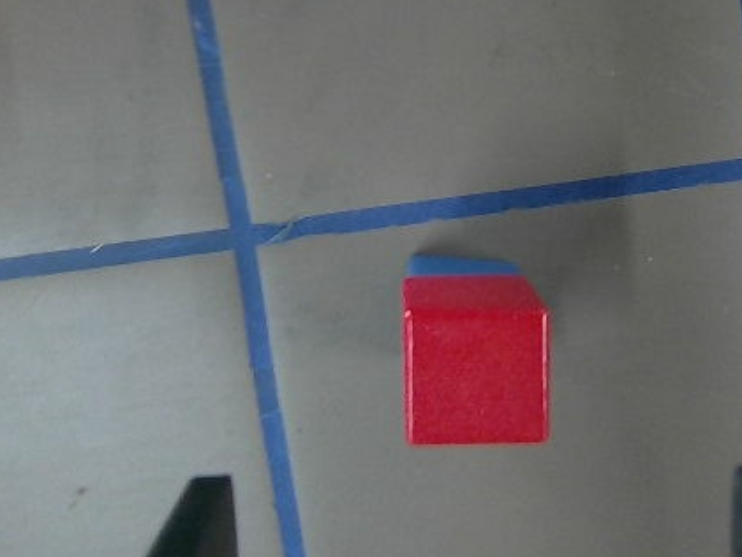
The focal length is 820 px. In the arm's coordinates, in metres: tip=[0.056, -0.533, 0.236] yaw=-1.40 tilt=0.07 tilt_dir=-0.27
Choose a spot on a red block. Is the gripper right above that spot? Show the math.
Red block: at (474, 330)
Going straight down, the gripper lands at: (444, 349)
Error right in the image ≈ 0.010 m
Error up in the image ≈ 0.006 m
Image right, in the arm's axes = (cos(yaw), sin(yaw)) = (cos(-1.40), sin(-1.40)) = (0.170, -0.985)
Image up, in the arm's axes = (-sin(yaw), cos(yaw)) = (0.985, 0.170)
Move = error right * image right + error up * image up = 0.010 * (0.170, -0.985) + 0.006 * (0.985, 0.170) = (0.008, -0.009) m
New position = tip + move = (0.056, -0.533) + (0.008, -0.009) = (0.064, -0.542) m
Distance to move = sqrt(0.008^2 + (-0.009)^2) = 0.012 m
Lined up (within 0.02 m)? 0.012 < 0.02, so yes
